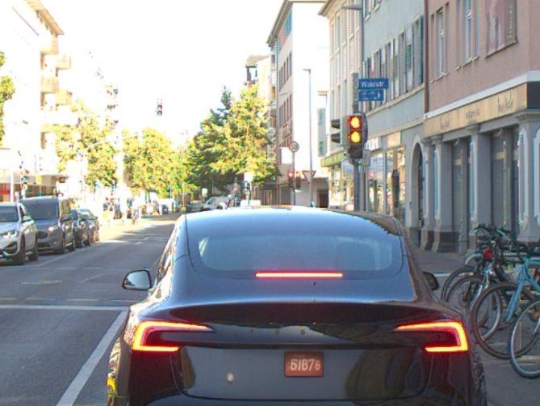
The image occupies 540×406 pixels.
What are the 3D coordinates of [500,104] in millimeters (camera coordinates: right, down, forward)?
(5290, -2136, 29922)

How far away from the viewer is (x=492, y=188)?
107 ft

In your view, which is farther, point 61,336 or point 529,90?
point 529,90

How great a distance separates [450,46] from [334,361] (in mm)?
31374

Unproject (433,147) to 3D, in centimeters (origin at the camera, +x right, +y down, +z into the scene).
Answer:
(493, -159, 3921)

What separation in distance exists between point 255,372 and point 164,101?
5950 cm

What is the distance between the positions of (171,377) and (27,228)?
29077mm

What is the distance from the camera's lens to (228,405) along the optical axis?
5.72 metres

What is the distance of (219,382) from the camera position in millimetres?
5675

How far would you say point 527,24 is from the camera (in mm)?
27761

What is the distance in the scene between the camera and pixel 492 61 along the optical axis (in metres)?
31.0

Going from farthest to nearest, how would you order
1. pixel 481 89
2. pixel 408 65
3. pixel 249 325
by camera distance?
1. pixel 408 65
2. pixel 481 89
3. pixel 249 325

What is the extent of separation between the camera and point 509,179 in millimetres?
30343

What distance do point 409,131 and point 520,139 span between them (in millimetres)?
15685

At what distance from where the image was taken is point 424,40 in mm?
40674

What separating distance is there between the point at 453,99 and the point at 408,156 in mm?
7920

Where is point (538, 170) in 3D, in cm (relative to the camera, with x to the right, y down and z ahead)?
(563, -66, 2739)

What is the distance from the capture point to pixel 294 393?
576 centimetres

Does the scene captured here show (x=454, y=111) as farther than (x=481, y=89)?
Yes

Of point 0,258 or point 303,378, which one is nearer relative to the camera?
point 303,378

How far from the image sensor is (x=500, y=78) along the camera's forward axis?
98.9 ft

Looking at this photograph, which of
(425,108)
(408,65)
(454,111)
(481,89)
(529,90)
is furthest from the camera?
(408,65)

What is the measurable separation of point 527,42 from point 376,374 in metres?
23.1
